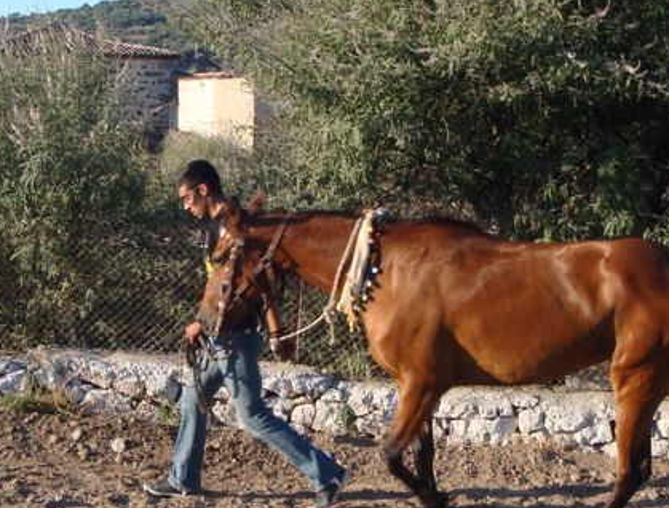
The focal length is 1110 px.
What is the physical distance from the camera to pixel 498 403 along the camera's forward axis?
25.0 feet

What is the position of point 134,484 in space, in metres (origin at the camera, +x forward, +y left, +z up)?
(6.83, 1.23, -1.42)

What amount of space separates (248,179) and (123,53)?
10.2 feet

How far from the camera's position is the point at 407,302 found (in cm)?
572

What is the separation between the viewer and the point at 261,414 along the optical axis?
633cm

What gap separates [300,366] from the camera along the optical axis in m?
8.10

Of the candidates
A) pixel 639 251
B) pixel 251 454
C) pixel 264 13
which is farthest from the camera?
pixel 264 13

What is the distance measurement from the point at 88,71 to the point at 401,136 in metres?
3.05

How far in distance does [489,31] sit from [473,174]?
4.40ft

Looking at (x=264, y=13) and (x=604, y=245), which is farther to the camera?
(x=264, y=13)

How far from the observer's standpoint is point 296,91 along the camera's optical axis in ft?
26.5

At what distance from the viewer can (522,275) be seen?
570cm

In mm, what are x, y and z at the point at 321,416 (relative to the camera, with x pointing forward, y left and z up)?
(7896, 91, -1155)

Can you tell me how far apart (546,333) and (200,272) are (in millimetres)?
3542

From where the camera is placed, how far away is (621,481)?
5.67m

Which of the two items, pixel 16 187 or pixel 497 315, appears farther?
pixel 16 187

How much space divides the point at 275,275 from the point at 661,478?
298 cm

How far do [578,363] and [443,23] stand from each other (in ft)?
8.81

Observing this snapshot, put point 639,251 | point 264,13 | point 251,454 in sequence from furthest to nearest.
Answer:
point 264,13
point 251,454
point 639,251

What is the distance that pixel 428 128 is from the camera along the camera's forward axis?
791cm

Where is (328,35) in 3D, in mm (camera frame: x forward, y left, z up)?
(7694, 44, 1508)

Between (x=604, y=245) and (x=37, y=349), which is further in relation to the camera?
(x=37, y=349)

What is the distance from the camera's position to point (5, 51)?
937 cm
